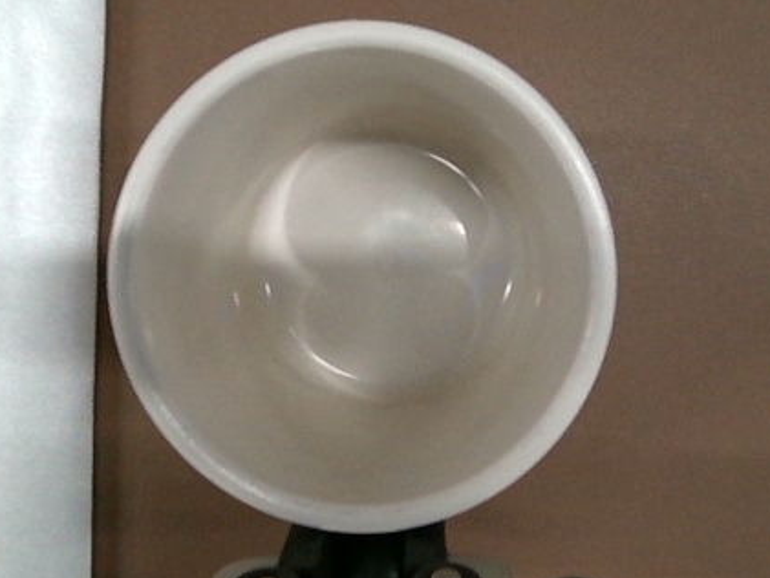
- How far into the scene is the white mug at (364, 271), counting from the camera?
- 7.6 inches
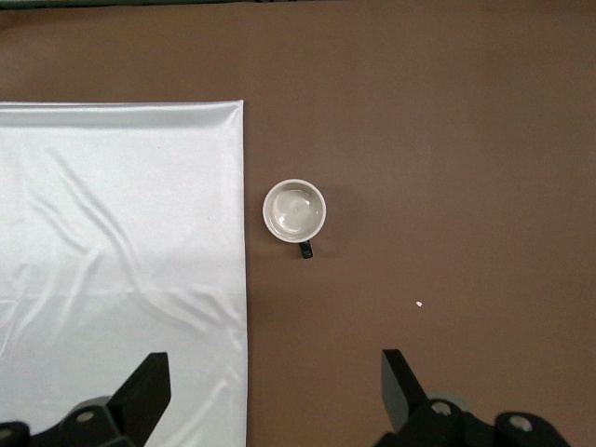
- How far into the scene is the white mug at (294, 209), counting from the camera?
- 24.2 inches
